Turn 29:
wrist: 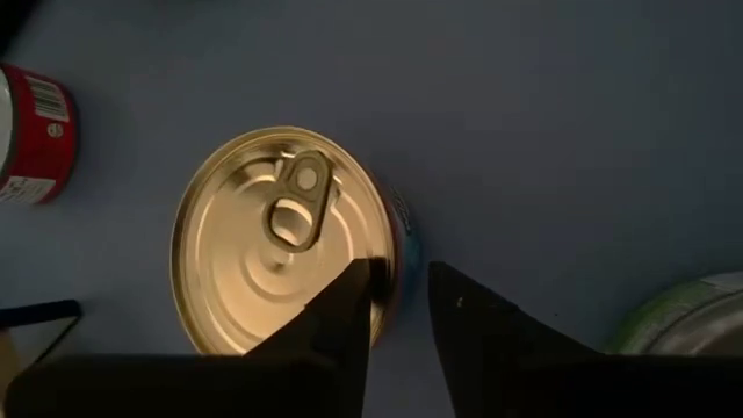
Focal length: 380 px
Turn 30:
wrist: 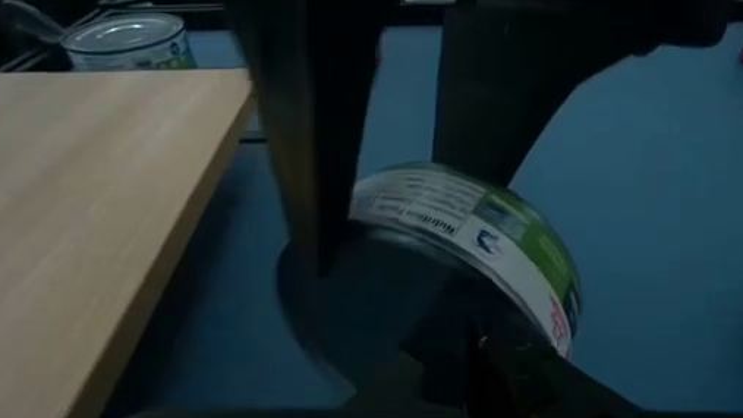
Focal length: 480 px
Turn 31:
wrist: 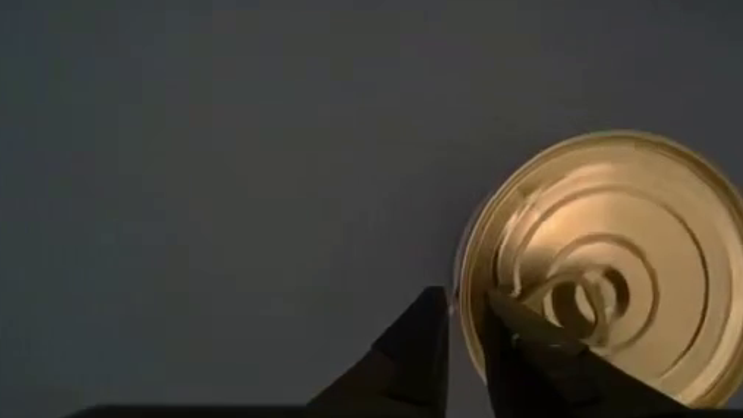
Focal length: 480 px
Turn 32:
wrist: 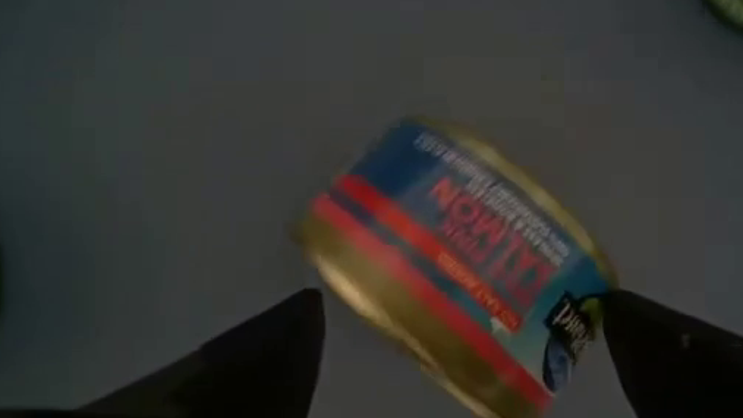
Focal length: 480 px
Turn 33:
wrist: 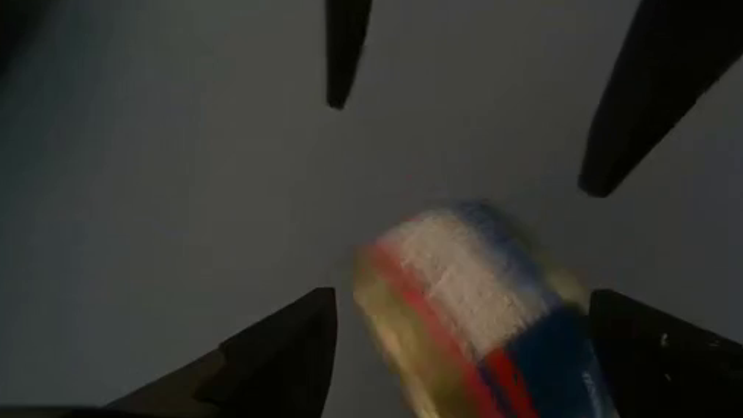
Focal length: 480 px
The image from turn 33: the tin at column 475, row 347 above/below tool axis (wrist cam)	Down by 4 millimeters
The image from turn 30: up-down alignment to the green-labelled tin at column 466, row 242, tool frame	Up by 18 millimeters
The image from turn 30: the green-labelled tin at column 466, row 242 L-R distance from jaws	Left by 1 millimeter
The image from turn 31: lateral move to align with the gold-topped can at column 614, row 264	Right by 36 millimeters
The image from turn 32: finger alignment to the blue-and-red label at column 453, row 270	Left by 5 millimeters; up by 17 millimeters
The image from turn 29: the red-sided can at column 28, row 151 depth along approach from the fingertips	104 millimeters
